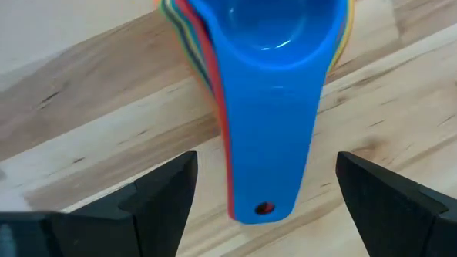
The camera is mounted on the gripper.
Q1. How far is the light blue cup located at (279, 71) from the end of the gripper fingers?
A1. 40 mm.

